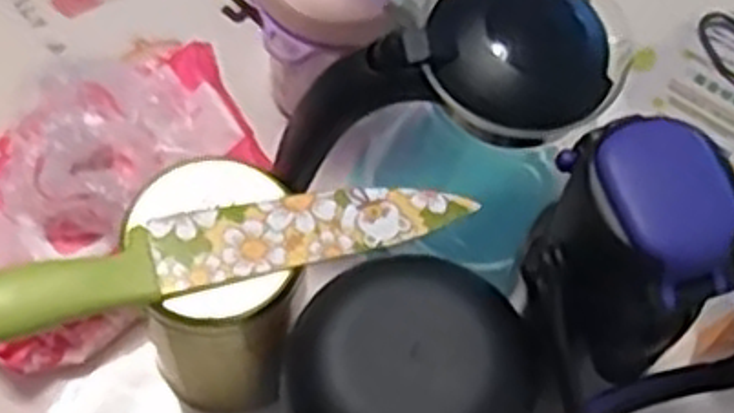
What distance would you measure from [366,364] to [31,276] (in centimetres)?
14.7

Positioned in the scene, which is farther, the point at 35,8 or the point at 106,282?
the point at 35,8

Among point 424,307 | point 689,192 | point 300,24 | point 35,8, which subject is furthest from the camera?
point 35,8

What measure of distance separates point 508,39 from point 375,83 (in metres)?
0.068

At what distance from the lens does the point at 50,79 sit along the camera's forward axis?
590 mm

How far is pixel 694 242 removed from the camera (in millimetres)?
417

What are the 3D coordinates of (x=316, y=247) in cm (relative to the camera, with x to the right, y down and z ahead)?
(-2.2, 1.8, 49.6)

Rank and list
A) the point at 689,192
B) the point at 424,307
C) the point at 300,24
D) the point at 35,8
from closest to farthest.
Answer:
the point at 689,192 < the point at 424,307 < the point at 300,24 < the point at 35,8

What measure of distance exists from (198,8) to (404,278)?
320 mm

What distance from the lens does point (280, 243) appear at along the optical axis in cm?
49.5

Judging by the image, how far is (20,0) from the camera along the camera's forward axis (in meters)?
0.724

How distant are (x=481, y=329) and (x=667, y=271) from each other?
3.28 inches

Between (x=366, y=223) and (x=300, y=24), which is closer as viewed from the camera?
(x=366, y=223)

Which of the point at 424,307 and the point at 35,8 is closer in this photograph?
the point at 424,307

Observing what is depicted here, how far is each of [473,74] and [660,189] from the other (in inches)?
4.96

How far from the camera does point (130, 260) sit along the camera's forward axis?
480 mm

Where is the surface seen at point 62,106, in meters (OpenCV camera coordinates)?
(-0.161, -0.053, 0.598)

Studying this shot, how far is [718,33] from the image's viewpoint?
2.398ft

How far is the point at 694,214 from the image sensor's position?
0.420m

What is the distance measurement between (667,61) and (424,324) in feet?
1.117

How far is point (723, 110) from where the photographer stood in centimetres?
71.1

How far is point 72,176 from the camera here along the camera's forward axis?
580 mm

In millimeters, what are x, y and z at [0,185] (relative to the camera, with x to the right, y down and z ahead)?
(-192, -11, 590)
